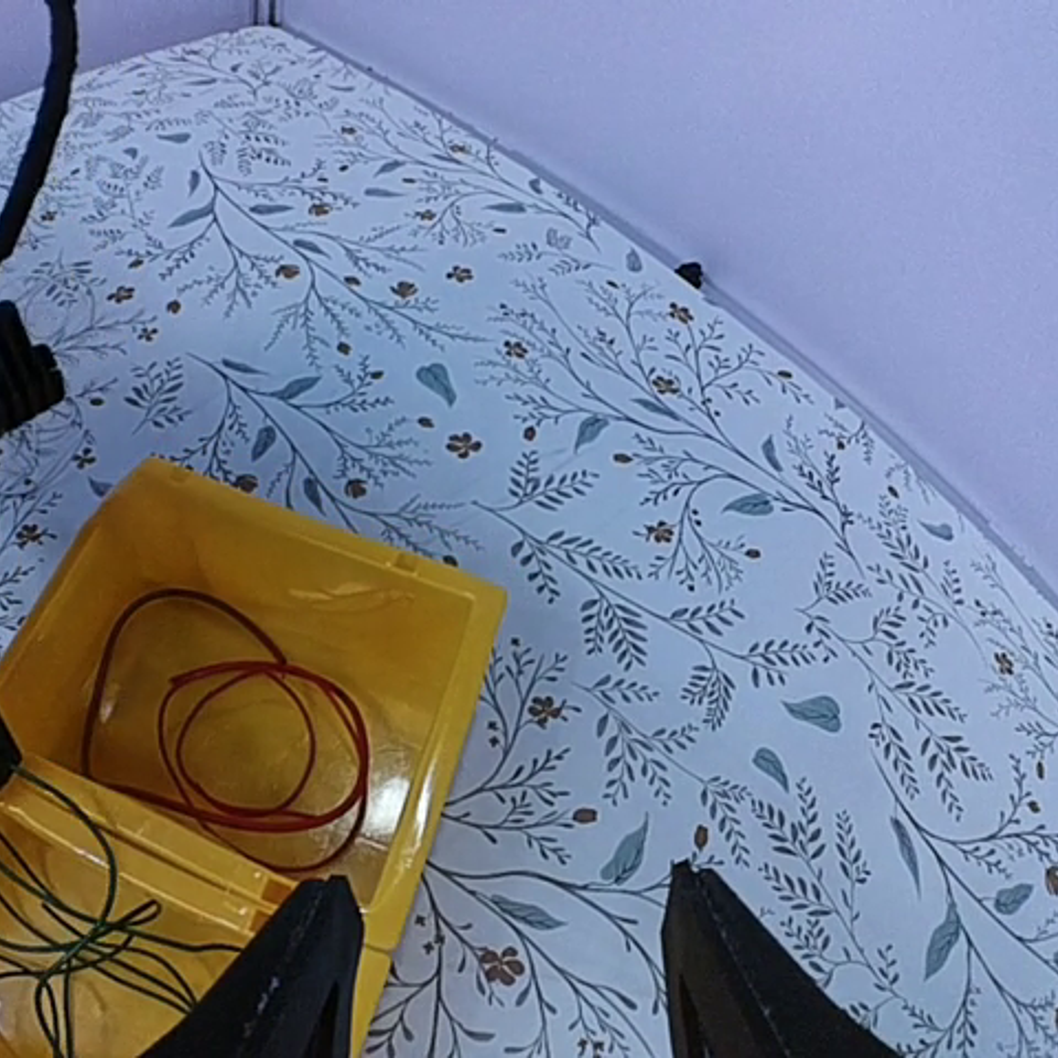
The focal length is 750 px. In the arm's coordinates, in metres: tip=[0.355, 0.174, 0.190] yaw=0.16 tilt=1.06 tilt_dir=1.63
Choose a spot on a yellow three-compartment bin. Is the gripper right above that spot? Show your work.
Yellow three-compartment bin: pixel (397, 627)
Going straight down, the gripper lands at: (420, 955)
Gap right in the picture: about -0.014 m
Gap up in the picture: about 0.111 m
Picture right, in the arm's axes = (cos(yaw), sin(yaw)) = (cos(0.16), sin(0.16)) = (0.987, 0.159)
Picture up, in the arm's axes = (-sin(yaw), cos(yaw)) = (-0.159, 0.987)
Move = gap right * picture right + gap up * picture up = -0.014 * (0.987, 0.159) + 0.111 * (-0.159, 0.987) = (-0.031, 0.107) m
Goal = tip + move = (0.355, 0.174) + (-0.031, 0.107) = (0.324, 0.281) m
Length of the move = sqrt((-0.031)^2 + 0.107^2) = 0.111 m
Lined up (within 0.02 m)? 0.111 >= 0.02, so no
